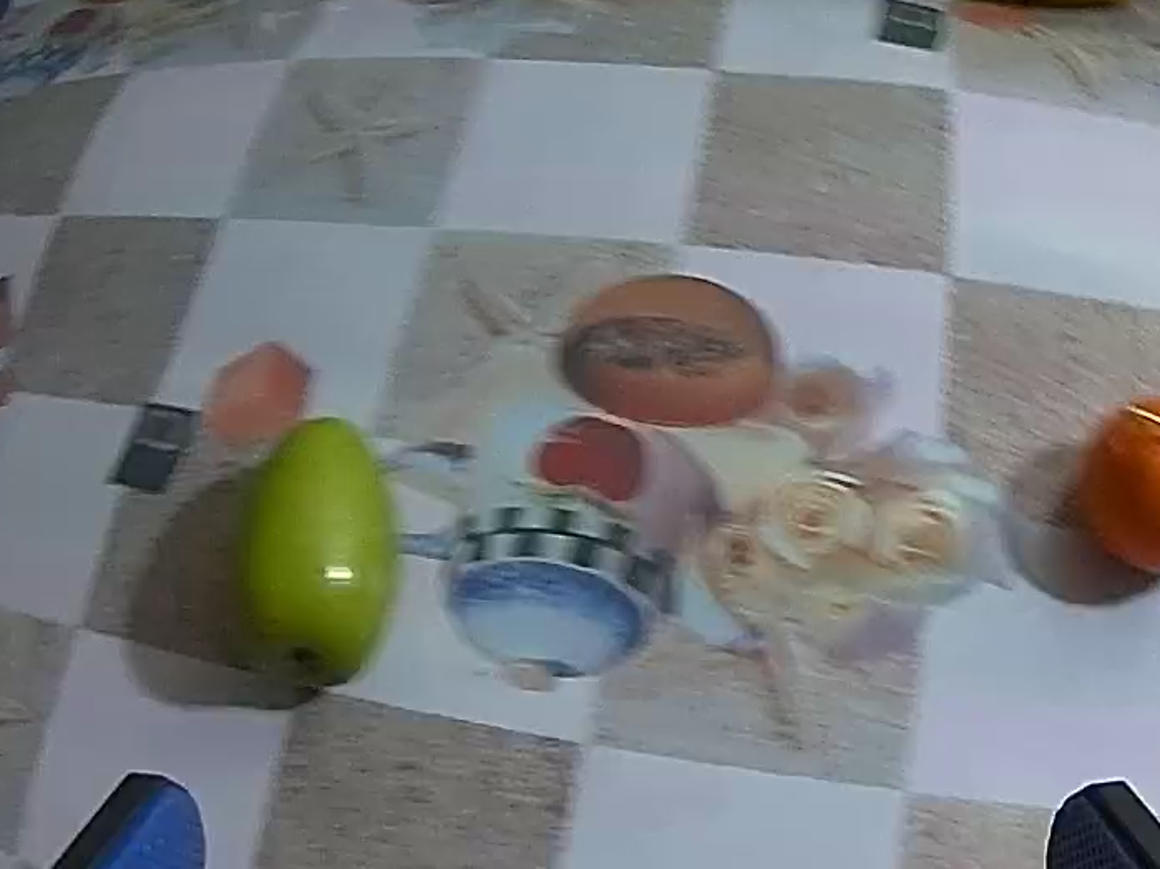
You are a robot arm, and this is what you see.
**Question:** After mirroring the image left-to-right, would the green fruit seen at (317, 524) sit to the right or left of the orange seen at (1157, 473)?
**Answer:** Right

**Question:** If the image is split into two equal columns numbered 0 and 1 from the right, which holds the green fruit seen at (317, 524), column 0 or column 1?
**Answer:** Column 1

